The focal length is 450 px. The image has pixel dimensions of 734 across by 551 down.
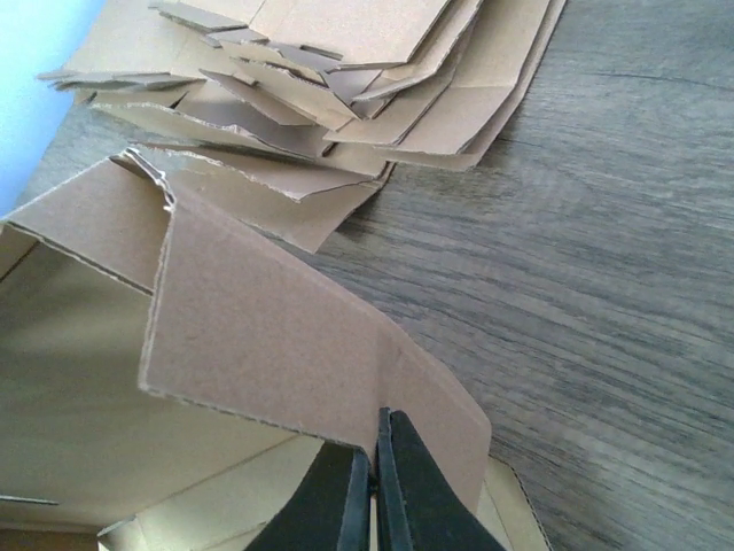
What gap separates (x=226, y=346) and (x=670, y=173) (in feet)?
0.670

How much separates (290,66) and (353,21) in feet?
0.225

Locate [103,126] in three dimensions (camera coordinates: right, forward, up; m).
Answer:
(-0.283, 0.481, 0.161)

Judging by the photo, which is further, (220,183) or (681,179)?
(220,183)

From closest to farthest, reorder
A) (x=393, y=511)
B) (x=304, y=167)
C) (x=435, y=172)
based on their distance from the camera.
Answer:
(x=393, y=511) → (x=435, y=172) → (x=304, y=167)

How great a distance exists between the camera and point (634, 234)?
0.189m

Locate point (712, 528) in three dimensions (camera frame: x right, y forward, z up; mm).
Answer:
(116, 148, -84)

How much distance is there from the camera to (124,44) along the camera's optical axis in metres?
0.491

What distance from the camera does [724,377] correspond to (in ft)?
0.522

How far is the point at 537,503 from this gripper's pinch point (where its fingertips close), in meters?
0.117

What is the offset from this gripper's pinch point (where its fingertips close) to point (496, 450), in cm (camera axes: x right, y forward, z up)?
(5.4, 9.2, -3.9)

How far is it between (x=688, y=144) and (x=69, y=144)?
58.3 centimetres

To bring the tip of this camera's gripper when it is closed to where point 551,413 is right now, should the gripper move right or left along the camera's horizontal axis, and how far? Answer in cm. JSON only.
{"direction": "right", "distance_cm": 7.5}

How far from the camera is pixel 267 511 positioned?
0.672 ft

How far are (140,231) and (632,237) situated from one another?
0.191 metres

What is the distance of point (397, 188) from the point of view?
25.9 centimetres

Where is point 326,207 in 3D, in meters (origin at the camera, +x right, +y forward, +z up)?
(-0.022, 0.254, 0.039)

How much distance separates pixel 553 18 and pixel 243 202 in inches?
8.05

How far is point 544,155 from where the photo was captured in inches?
8.72

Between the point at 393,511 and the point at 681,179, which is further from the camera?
the point at 681,179

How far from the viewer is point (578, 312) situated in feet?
0.623

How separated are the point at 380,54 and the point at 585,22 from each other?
0.113 meters

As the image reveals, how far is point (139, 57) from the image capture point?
46.1cm

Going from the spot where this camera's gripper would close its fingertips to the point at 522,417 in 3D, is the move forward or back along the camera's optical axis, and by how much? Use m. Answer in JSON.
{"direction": "forward", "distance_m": 0.092}

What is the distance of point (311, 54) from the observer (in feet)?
1.006

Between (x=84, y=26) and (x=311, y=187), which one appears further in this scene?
(x=84, y=26)

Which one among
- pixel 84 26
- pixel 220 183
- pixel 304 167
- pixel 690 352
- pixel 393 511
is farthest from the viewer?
pixel 84 26
